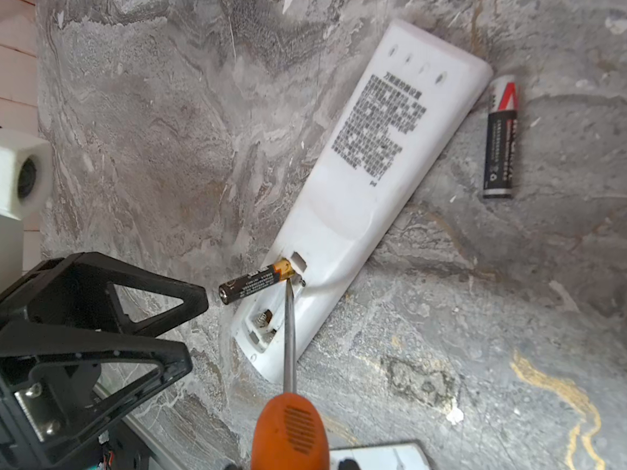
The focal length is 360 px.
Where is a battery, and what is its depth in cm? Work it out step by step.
Location: (503, 113)
Endpoints: (496, 197), (504, 76)
Size in the image = √((504 − 496)² + (197 − 76)²) = 121 px
Actual size ≈ 4.5 cm
Distance from the camera = focal length × actual size ÷ size in the image = 360 × 4.5 ÷ 121 = 13.4 cm
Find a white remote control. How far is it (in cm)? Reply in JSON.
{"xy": [423, 82], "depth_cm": 14.8}
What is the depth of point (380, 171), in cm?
16.2
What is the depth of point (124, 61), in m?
0.34
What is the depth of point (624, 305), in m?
0.12
